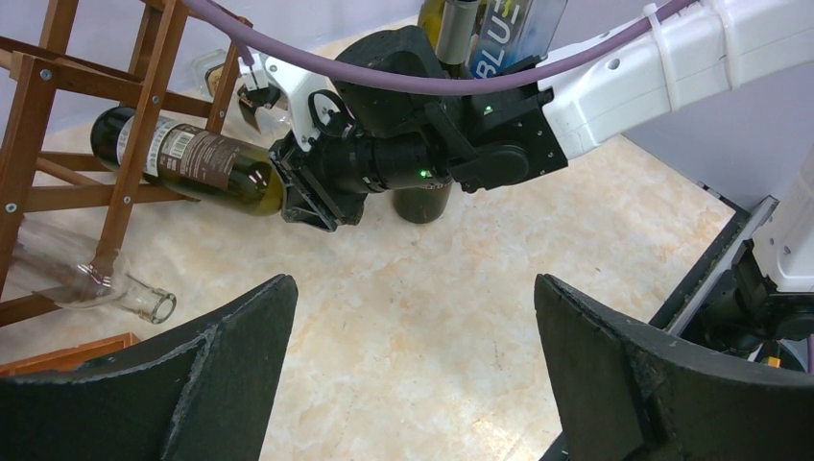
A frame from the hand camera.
the dark wooden wine rack at (34, 126) from gripper fingertips: 34 cm
Euclidean distance to the wine bottle at (196, 161) from fingertips: 35 cm
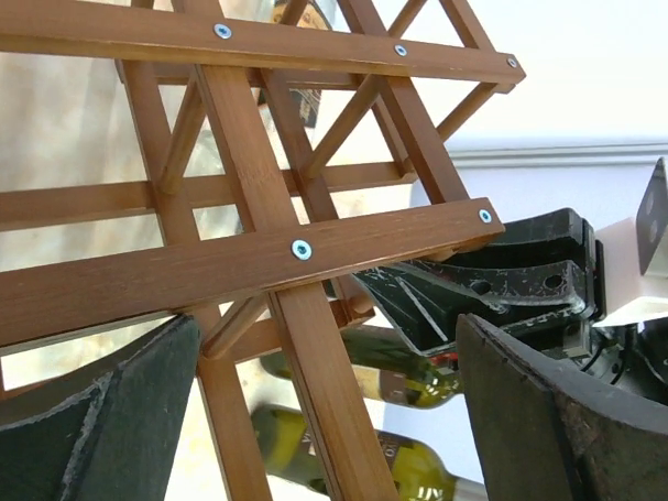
the rack at (179, 270) from gripper fingertips: 5 cm
